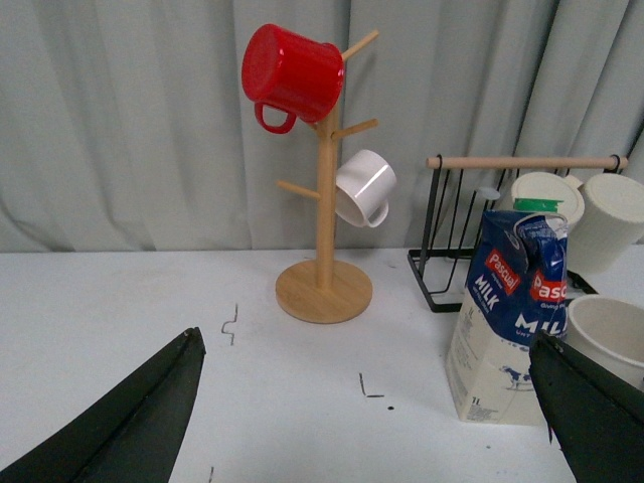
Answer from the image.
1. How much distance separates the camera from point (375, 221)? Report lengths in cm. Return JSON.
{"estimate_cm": 51.5}
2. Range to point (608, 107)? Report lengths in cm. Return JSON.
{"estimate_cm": 49.9}
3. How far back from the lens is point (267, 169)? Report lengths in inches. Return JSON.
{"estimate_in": 20.4}
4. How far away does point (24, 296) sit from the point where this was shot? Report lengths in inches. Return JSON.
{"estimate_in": 20.4}
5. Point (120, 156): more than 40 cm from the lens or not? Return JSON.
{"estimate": true}
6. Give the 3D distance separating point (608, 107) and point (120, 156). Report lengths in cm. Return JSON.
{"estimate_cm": 62.3}
